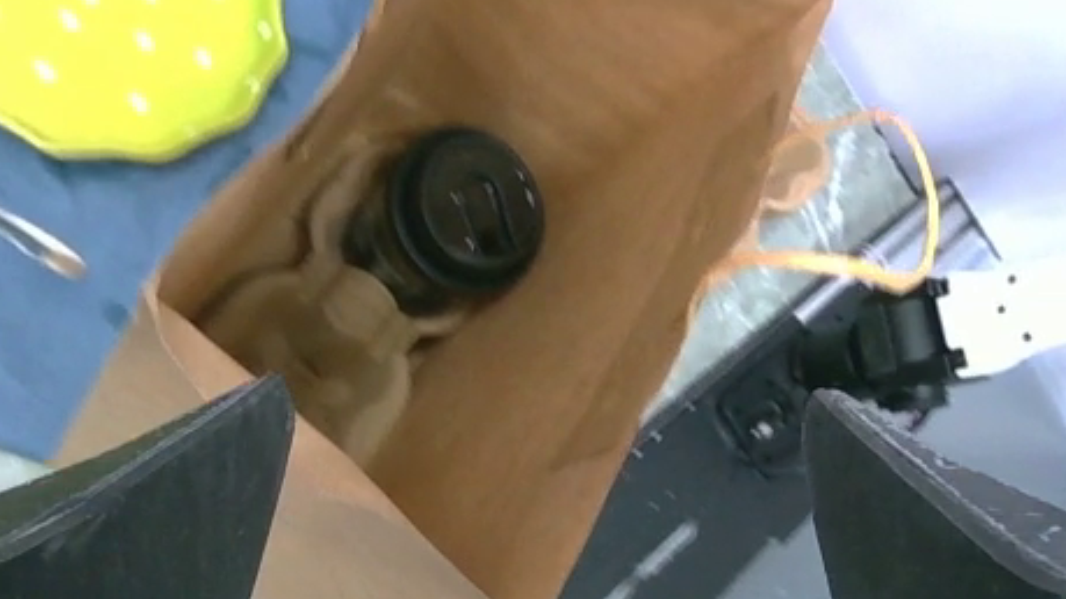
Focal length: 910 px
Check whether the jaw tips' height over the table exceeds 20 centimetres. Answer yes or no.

Yes.

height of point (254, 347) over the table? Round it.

About 3 centimetres.

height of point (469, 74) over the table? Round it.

About 12 centimetres.

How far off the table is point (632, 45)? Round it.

About 22 centimetres.

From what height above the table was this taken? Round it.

About 51 centimetres.

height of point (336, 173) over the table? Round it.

About 4 centimetres.

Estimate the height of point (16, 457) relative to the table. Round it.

About 0 centimetres.

